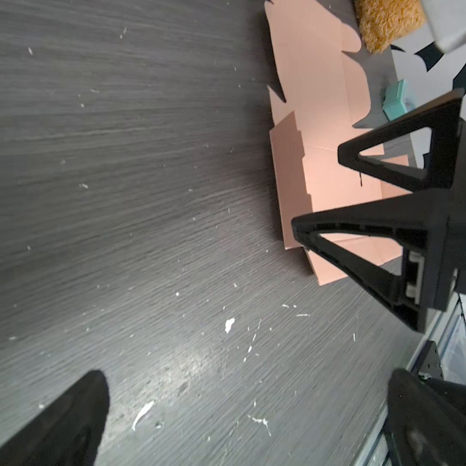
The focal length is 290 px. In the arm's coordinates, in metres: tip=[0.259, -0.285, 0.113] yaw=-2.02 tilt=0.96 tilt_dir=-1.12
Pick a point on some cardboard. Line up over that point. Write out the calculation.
Cardboard: at (324, 82)
Spot straight below the gripper: (126, 349)
Error right in the picture ≈ 0.210 m
Error up in the picture ≈ 0.265 m
Picture right, in the arm's axes = (cos(yaw), sin(yaw)) = (cos(-2.02), sin(-2.02)) = (-0.434, -0.901)
Picture up, in the arm's axes = (-sin(yaw), cos(yaw)) = (0.901, -0.434)
Move = error right × picture right + error up × picture up = 0.210 × (-0.434, -0.901) + 0.265 × (0.901, -0.434) = (0.148, -0.304) m
Goal = tip + move = (0.259, -0.285) + (0.148, -0.304) = (0.407, -0.589) m
Distance to move = √(0.148² + (-0.304)²) = 0.338 m
Already lined up (within 0.02 m)? 0.338 ≥ 0.02, so no
